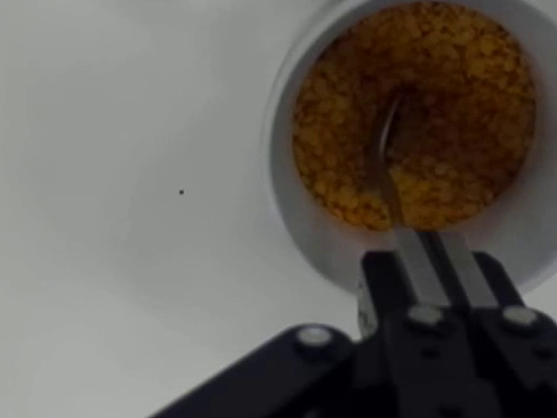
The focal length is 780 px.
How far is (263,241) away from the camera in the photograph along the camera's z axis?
313 mm

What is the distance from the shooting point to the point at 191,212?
0.310m

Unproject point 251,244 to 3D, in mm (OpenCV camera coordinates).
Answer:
(-11, 14, 313)

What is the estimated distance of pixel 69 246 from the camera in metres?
0.316

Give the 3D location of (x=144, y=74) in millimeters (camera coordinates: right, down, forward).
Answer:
(-51, -51, 294)

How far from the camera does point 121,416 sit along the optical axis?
1.110ft

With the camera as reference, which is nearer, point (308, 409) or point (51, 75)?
point (308, 409)

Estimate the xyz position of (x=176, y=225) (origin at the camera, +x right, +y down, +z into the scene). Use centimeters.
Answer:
(-4.1, 0.6, 31.2)

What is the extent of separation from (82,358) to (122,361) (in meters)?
0.017

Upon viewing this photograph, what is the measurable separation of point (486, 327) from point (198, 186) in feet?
0.639

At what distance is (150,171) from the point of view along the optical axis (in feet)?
1.003

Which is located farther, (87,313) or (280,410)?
(87,313)

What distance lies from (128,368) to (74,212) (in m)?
0.071

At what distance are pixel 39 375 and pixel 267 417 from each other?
0.255 meters

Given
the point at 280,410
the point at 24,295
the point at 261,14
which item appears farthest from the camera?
the point at 24,295

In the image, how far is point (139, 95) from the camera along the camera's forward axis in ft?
0.974

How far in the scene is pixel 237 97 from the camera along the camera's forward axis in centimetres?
29.6

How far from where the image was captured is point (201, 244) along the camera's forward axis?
0.314 metres

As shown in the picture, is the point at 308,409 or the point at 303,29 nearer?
the point at 308,409

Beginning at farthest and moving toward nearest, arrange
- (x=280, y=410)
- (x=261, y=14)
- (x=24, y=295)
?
1. (x=24, y=295)
2. (x=261, y=14)
3. (x=280, y=410)

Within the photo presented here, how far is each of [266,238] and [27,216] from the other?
96 mm

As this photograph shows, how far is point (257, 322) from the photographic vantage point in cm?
32.3

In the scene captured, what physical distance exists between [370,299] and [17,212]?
0.697 feet
